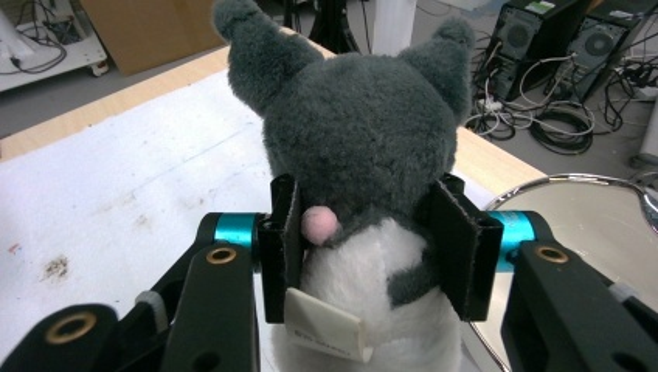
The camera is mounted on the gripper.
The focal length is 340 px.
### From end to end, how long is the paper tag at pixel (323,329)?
Estimated 21 mm.

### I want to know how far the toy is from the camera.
I'd estimate 75 mm.

